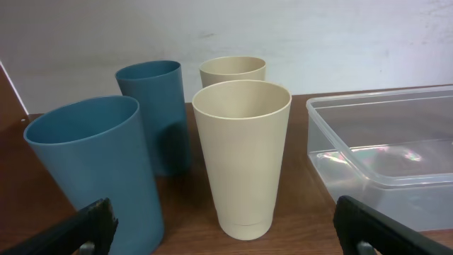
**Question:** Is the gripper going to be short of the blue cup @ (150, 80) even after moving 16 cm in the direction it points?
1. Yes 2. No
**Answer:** 1

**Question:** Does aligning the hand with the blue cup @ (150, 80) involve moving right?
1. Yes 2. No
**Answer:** 2

